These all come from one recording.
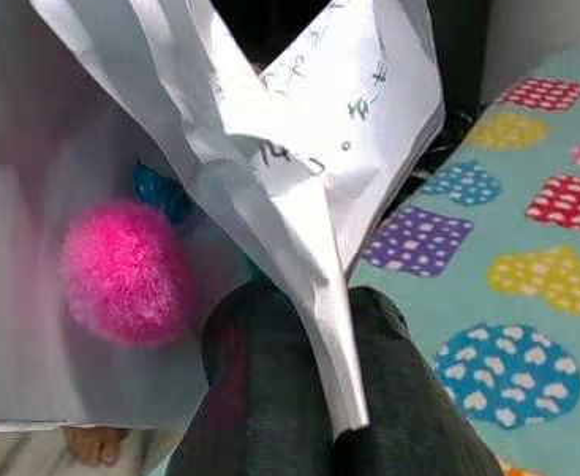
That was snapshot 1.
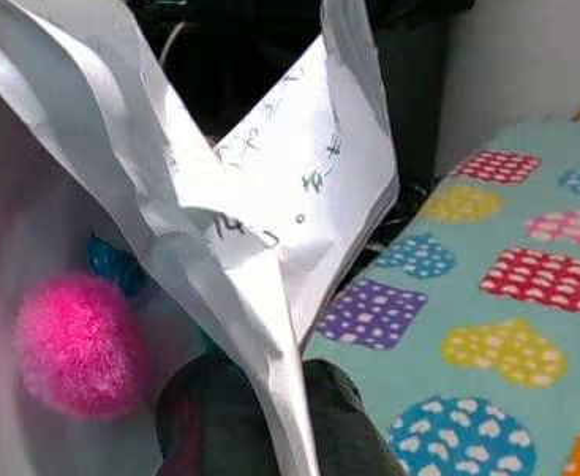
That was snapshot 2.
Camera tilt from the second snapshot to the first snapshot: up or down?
down
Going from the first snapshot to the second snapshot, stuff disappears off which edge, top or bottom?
bottom
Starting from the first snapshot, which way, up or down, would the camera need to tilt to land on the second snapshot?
up
